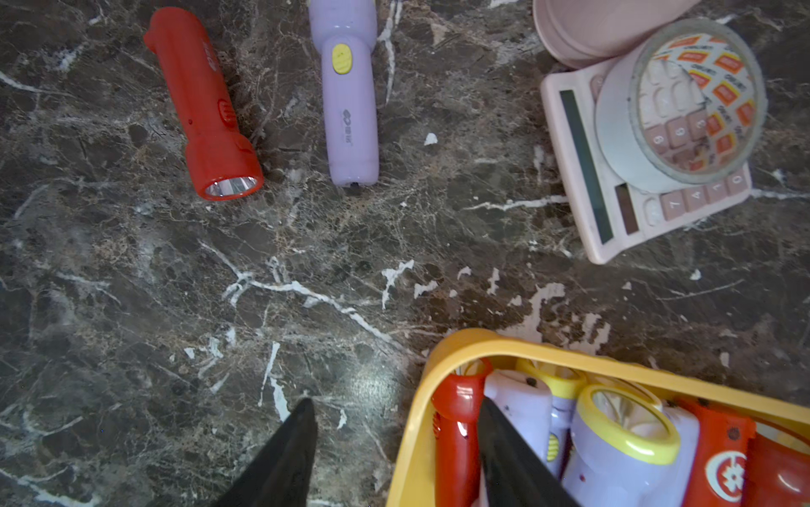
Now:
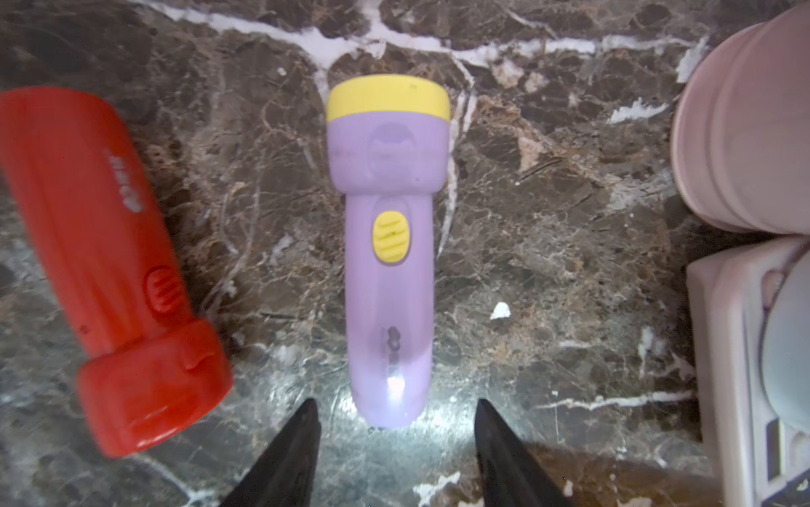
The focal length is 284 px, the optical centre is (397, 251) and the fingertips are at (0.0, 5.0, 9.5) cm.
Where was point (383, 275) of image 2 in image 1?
[339, 80]
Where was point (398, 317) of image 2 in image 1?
[349, 105]
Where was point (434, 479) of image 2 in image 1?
[396, 265]
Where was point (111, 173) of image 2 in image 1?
[203, 49]
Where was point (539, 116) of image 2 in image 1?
[442, 9]
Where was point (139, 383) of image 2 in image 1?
[217, 150]
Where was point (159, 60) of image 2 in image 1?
[224, 4]
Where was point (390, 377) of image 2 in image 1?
[348, 143]
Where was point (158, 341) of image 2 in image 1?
[225, 132]
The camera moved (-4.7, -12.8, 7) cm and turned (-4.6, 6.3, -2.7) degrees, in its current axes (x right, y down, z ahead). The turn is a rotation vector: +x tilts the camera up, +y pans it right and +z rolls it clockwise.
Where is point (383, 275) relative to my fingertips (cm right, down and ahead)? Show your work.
Same point in image 1: (339, 80)
Lens distortion: small, but non-square pixels can throw off triangulation
Depth ≈ 10.1 cm
Right of the camera = (x - centre x) · depth / focal length = (383 - 397) · 10.1 / 284 = -0.5 cm
Down from the camera = (y - centre y) · depth / focal length = (275 - 251) · 10.1 / 284 = 0.9 cm
Offset = (right, down, depth) - fingertips = (-0.5, 0.9, 10.1) - (0.0, 5.0, 9.5) = (-0.5, -4.1, 0.6) cm
If I closed now, would that point be between the fingertips? no
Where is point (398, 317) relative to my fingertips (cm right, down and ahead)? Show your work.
Same point in image 1: (349, 105)
Lens distortion: small, but non-square pixels can throw off triangulation
Depth ≈ 10.3 cm
Right of the camera ≈ 0.1 cm
Down from the camera ≈ 2.2 cm
Offset = (right, down, depth) - fingertips = (0.1, 2.2, 10.3) - (0.0, 5.0, 9.5) = (0.1, -2.8, 0.8) cm
If I closed now, would that point be between the fingertips? no
